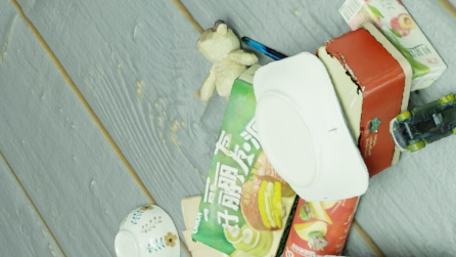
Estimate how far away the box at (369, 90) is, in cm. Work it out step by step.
Opposite edges: (340, 35), (396, 162)
Real span ≈ 14.7 cm
Span in pixels = sqrt((396 - 340)^2 + (162 - 35)^2) = 139 px
Focal length ≈ 940 px
Depth = focal length * real span / span in pixels = 940 * 14.7 / 139 = 99.4 cm
